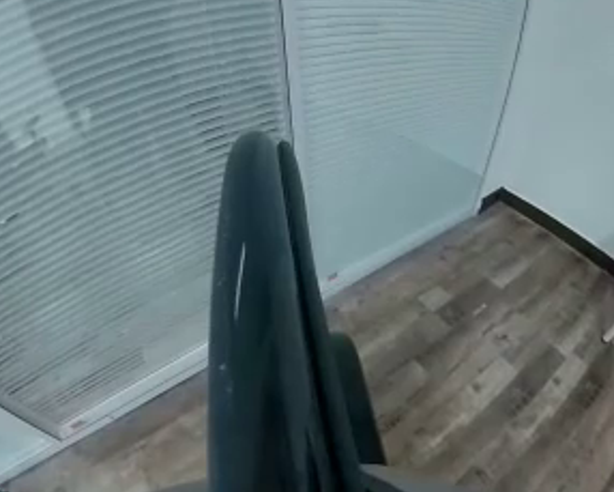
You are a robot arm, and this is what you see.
> Estimate the true distance between point [170, 480] and point [59, 327]. Round it.
0.60 m
> Tell me the distance from the camera to point [320, 207]. Round it.
1.08 m
> Not the pixel distance, the real one: how far is point [348, 102] from point [484, 93]? Round it.
0.73 m
> Let me know the depth of point [484, 93]. Round it.
1.24 m
> Could you check if point [59, 327] is closer to the camera than 1.2 m? Reply YES or NO.
YES
> What's the distance from my viewpoint to point [273, 95]? Round it.
0.79 m
